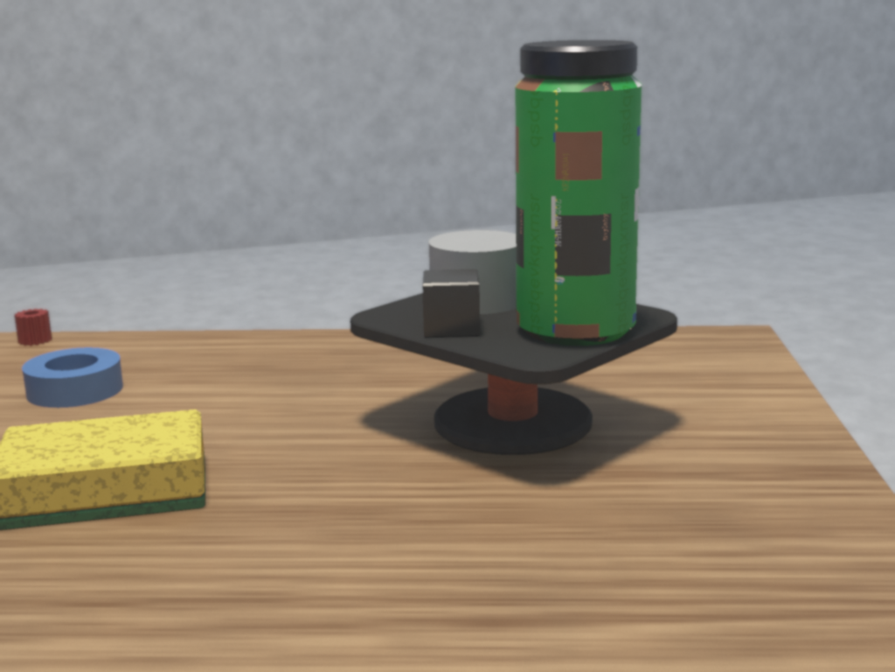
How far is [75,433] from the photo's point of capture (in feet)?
1.902

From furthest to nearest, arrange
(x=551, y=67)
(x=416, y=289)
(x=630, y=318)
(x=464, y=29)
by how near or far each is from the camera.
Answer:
(x=464, y=29)
(x=416, y=289)
(x=630, y=318)
(x=551, y=67)

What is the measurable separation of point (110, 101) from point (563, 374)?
3.376 m

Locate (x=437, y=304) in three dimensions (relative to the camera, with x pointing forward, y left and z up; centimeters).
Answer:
(59.3, 0.5, 1.6)

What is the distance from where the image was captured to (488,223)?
13.529 feet

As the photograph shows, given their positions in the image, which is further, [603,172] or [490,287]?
[490,287]

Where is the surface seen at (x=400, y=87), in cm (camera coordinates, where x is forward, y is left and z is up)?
(389.7, 15.7, 83.2)

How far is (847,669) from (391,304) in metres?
0.329

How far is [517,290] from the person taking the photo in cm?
59.3

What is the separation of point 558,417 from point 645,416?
2.20 inches

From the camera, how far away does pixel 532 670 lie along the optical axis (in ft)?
1.394

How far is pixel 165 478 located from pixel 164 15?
3337 millimetres

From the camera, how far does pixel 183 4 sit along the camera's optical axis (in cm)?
362.8

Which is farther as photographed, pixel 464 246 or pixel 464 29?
pixel 464 29

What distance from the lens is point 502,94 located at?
4003mm

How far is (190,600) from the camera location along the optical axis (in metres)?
0.478

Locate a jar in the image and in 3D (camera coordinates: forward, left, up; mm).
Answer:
(577, 190), at (552, -62, 69)

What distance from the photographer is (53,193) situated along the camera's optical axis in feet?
12.072
